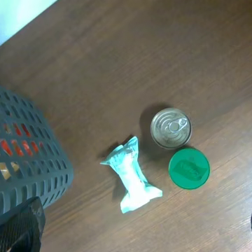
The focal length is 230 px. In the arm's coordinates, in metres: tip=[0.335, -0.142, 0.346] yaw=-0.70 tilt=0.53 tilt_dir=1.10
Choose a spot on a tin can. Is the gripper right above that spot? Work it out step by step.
Tin can: at (170, 128)
Where the gripper would land: (172, 161)
Gap right in the image ≈ -0.005 m
Gap up in the image ≈ 0.057 m
Image right, in the arm's axes = (cos(yaw), sin(yaw)) = (cos(-0.70), sin(-0.70)) = (0.765, -0.644)
Image up, in the arm's axes = (-sin(yaw), cos(yaw)) = (0.644, 0.765)
Move = gap right × image right + gap up × image up = -0.005 × (0.765, -0.644) + 0.057 × (0.644, 0.765) = (0.033, 0.047) m
Goal = tip + move = (0.335, -0.142) + (0.033, 0.047) = (0.368, -0.095) m
Length of the move = √(0.033² + 0.047²) = 0.057 m
Lined up (within 0.02 m)? 0.057 ≥ 0.02, so no
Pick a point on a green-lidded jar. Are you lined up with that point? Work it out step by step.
Green-lidded jar: at (189, 168)
Where the gripper would land: (172, 161)
Gap right in the image ≈ 0.027 m
Gap up in the image ≈ -0.010 m
Image right, in the arm's axes = (cos(yaw), sin(yaw)) = (cos(-0.70), sin(-0.70)) = (0.765, -0.644)
Image up, in the arm's axes = (-sin(yaw), cos(yaw)) = (0.644, 0.765)
Move = gap right × image right + gap up × image up = 0.027 × (0.765, -0.644) + (-0.010) × (0.644, 0.765) = (0.014, -0.025) m
Goal = tip + move = (0.335, -0.142) + (0.014, -0.025) = (0.349, -0.167) m
Length of the move = √(0.014² + (-0.025)²) = 0.029 m
Lined up (within 0.02 m)? 0.029 ≥ 0.02, so no
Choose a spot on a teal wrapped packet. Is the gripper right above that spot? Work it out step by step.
Teal wrapped packet: at (131, 175)
Where the gripper would land: (172, 161)
Gap right in the image ≈ -0.076 m
Gap up in the image ≈ -0.030 m
Image right, in the arm's axes = (cos(yaw), sin(yaw)) = (cos(-0.70), sin(-0.70)) = (0.765, -0.644)
Image up, in the arm's axes = (-sin(yaw), cos(yaw)) = (0.644, 0.765)
Move = gap right × image right + gap up × image up = -0.076 × (0.765, -0.644) + (-0.030) × (0.644, 0.765) = (-0.077, 0.026) m
Goal = tip + move = (0.335, -0.142) + (-0.077, 0.026) = (0.258, -0.116) m
Length of the move = √((-0.077)² + 0.026²) = 0.081 m
Lined up (within 0.02 m)? 0.081 ≥ 0.02, so no
